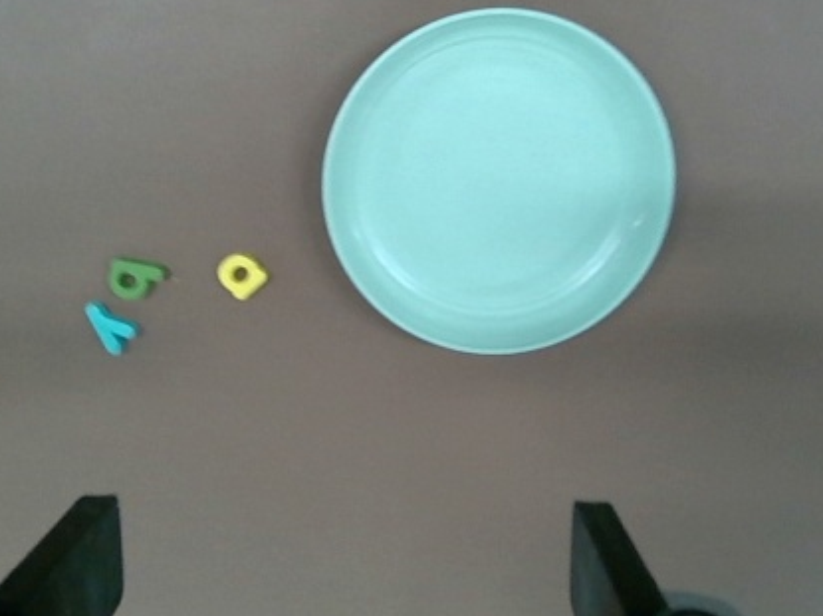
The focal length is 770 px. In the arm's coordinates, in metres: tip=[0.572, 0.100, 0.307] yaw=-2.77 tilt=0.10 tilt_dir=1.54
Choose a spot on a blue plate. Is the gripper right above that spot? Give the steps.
Blue plate: at (502, 165)
Spot straight below the gripper: (399, 234)
Error right in the image ≈ 0.061 m
Error up in the image ≈ 0.041 m
Image right, in the arm's axes = (cos(yaw), sin(yaw)) = (cos(-2.77), sin(-2.77)) = (-0.932, -0.363)
Image up, in the arm's axes = (-sin(yaw), cos(yaw)) = (0.363, -0.932)
Move = error right · image right + error up · image up = 0.061 · (-0.932, -0.363) + 0.041 · (0.363, -0.932) = (-0.042, -0.060) m
Target = tip + move = (0.572, 0.100) + (-0.042, -0.060) = (0.530, 0.040) m
Distance to move = √((-0.042)² + (-0.060)²) = 0.073 m
Lined up (within 0.02 m)? 0.073 ≥ 0.02, so no
